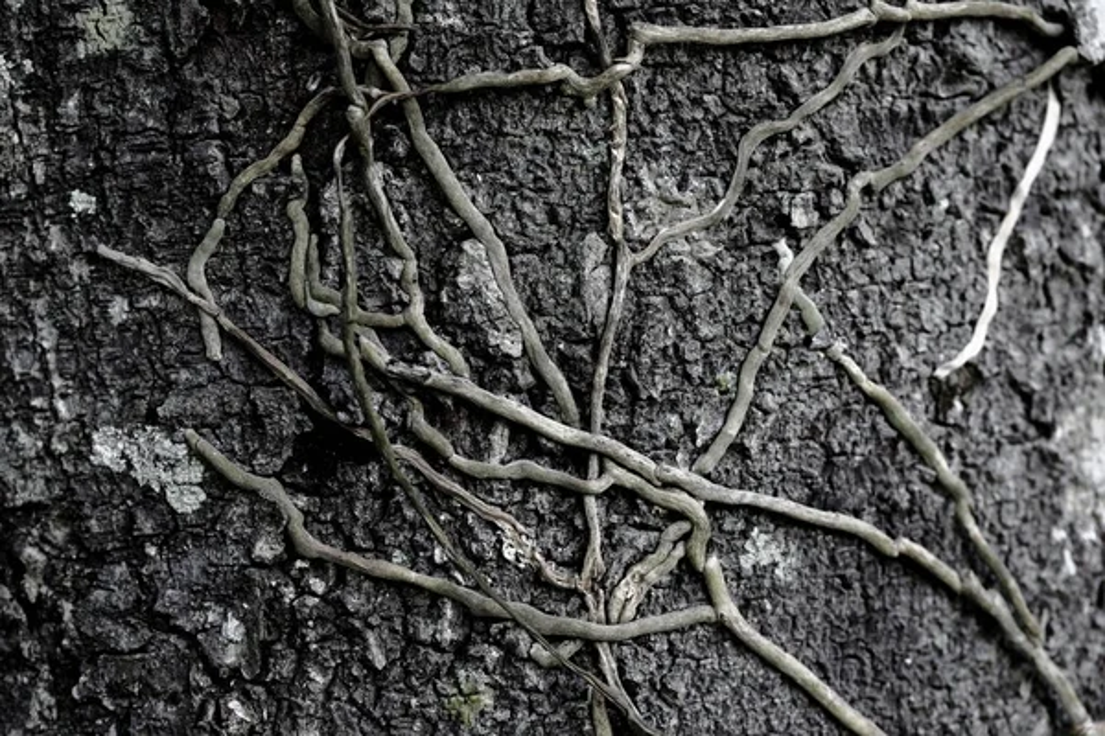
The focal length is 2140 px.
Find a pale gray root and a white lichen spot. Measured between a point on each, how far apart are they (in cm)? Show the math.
Pale gray root: pixel (844, 223), depth ≈ 62.1 cm
White lichen spot: pixel (151, 462), depth ≈ 60.1 cm
Gap in the image plane ≈ 20.9 cm
Depth gap = 62.1 - 60.1 = 2.0 cm
Total distance = sqrt(gap in the image plane^2 + depth gap^2) = sqrt(20.9^2 + 2.0^2) = 21.0 cm
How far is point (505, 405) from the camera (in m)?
0.597
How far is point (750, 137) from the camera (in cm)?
60.9
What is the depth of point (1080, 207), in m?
0.674
